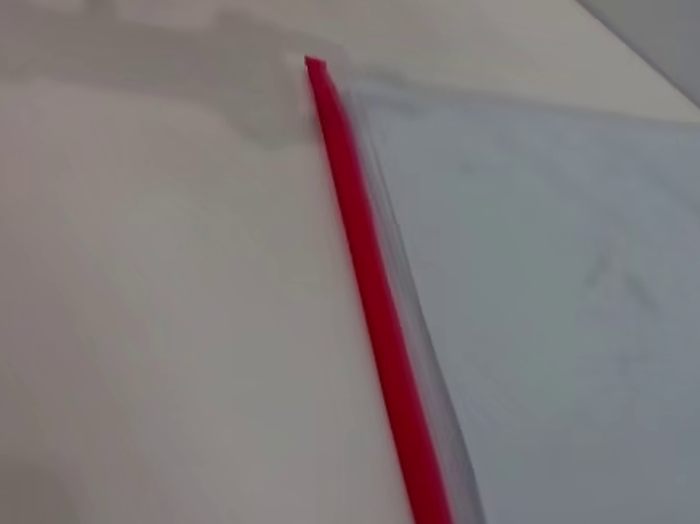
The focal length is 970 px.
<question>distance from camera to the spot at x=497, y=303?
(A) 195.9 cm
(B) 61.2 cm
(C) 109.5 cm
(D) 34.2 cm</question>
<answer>(D)</answer>
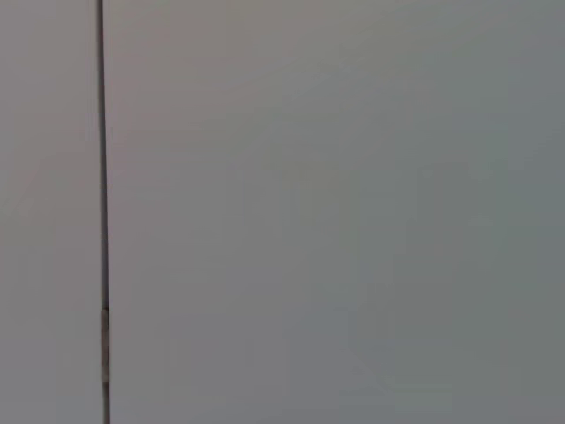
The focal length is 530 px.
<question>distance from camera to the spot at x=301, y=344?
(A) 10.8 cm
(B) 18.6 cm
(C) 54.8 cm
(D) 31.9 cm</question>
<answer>(D)</answer>
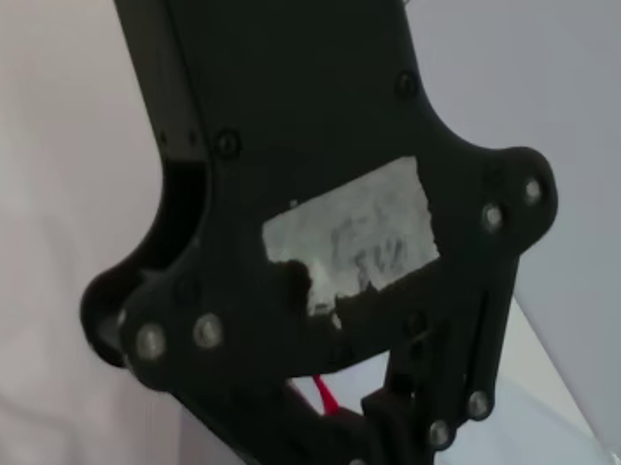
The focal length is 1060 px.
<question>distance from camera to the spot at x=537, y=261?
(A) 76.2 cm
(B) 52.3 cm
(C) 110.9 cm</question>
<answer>(B)</answer>
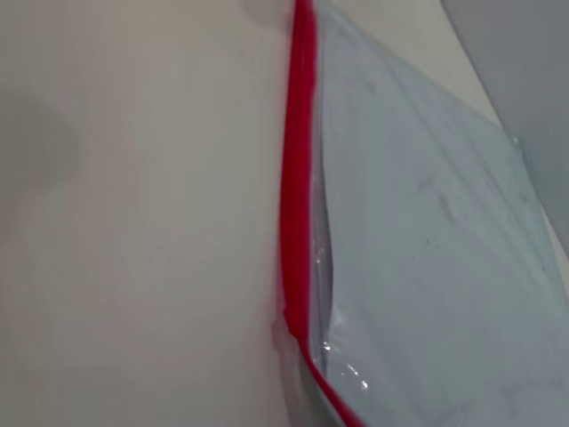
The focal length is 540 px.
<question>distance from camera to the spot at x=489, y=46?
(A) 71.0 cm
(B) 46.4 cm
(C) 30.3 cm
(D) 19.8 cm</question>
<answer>(B)</answer>
